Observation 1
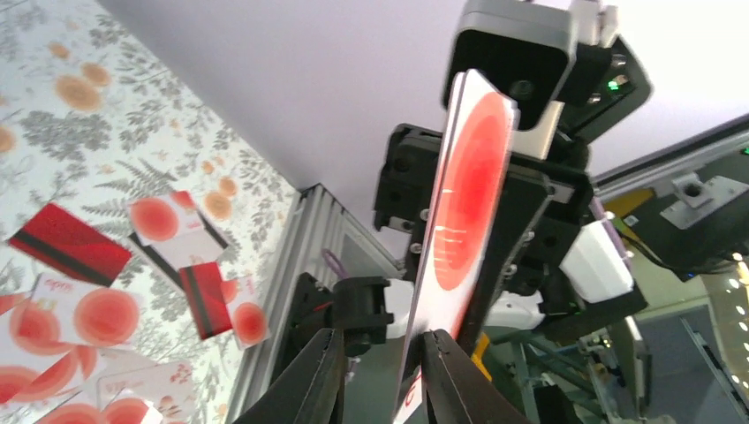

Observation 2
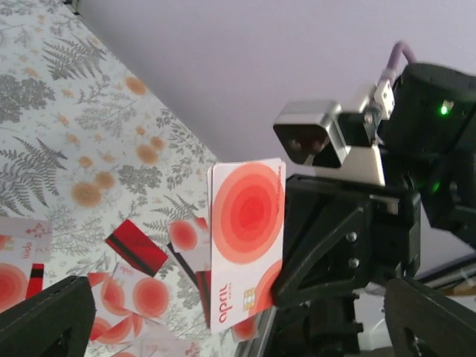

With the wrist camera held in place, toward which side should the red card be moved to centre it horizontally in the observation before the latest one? right
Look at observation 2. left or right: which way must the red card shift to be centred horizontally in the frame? right
